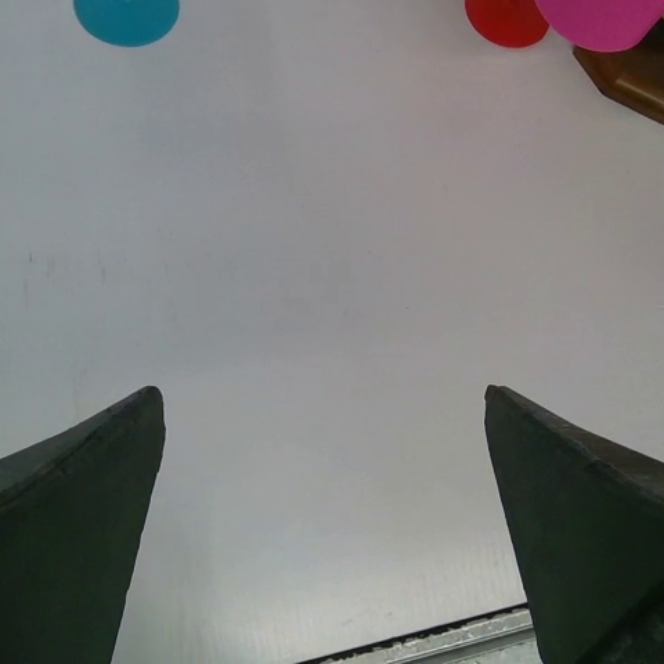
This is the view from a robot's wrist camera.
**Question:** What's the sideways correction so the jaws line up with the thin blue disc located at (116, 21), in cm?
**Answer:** left: 15.3 cm

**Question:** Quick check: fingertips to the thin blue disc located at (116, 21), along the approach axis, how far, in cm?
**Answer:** 34.5 cm

